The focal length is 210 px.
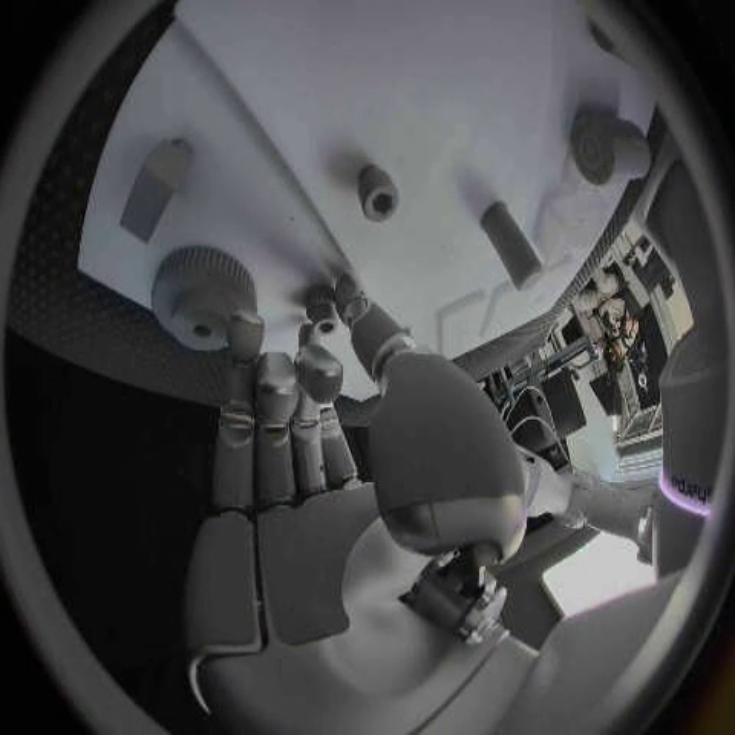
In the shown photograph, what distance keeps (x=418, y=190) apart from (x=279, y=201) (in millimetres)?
58

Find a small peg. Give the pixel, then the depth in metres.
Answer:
(378, 192), 0.055 metres

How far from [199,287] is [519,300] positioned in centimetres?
29.8

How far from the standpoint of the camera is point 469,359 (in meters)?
0.379

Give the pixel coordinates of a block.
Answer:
(153, 184)

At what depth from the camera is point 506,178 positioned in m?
0.068

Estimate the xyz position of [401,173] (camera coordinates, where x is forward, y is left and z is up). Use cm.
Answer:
(6.4, -1.5, 5.8)

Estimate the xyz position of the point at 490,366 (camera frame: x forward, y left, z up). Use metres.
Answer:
(0.517, -0.363, 0.001)

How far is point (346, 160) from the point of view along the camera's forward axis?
0.056m

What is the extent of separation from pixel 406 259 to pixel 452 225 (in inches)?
1.16

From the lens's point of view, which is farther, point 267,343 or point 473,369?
point 473,369

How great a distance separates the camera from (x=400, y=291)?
0.449 ft

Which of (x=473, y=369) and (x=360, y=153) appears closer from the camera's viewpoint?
(x=360, y=153)

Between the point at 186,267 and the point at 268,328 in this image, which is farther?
the point at 268,328

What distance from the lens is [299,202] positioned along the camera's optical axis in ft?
0.246

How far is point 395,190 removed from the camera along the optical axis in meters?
0.055

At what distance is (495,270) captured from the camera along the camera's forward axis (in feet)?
0.466

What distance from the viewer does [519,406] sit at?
1.095 metres

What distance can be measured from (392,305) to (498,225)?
0.284ft
